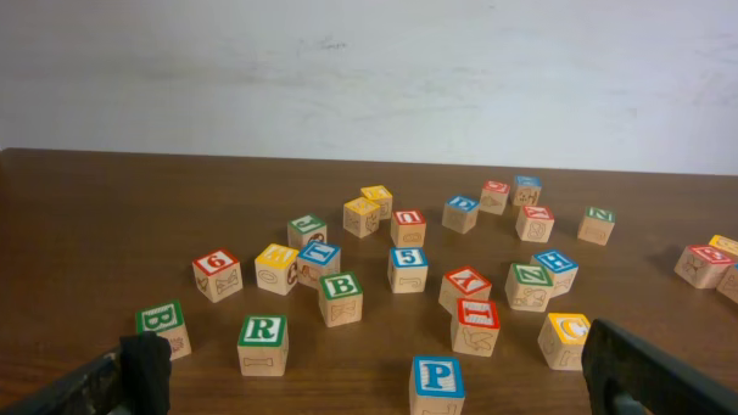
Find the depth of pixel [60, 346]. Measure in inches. About 11.5 inches from the camera.
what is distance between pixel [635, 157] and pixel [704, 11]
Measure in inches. Somewhere around 8.2 inches.
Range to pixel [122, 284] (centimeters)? Estimated at 35.5 centimeters.
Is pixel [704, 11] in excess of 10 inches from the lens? yes
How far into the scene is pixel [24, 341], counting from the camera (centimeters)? Its depth is about 29.5 centimeters.
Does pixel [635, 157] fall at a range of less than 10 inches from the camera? no
